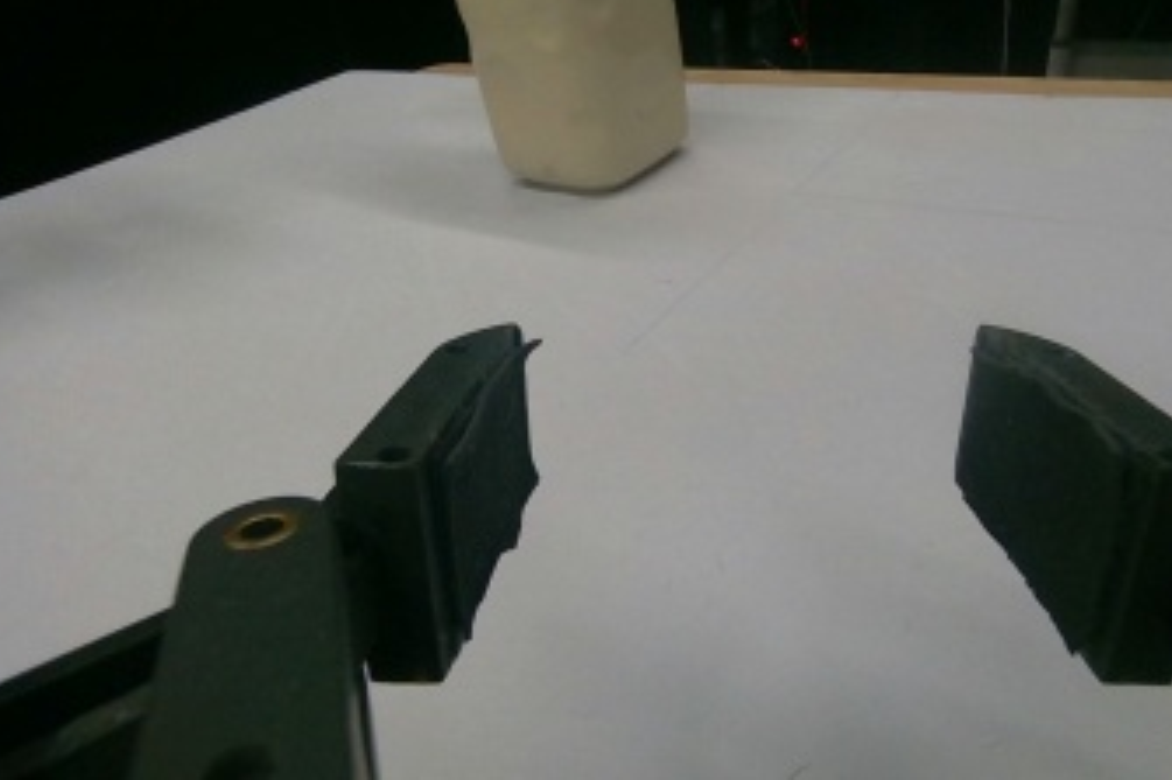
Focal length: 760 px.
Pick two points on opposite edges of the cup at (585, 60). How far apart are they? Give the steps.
True size ≈ 9.6 cm
Endpoints: (478, 77), (679, 47)
Size in the image = √((679 - 478)² + (77 - 47)²) = 203 px
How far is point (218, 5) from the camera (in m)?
1.081
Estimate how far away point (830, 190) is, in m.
0.336
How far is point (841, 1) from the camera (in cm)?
179.2
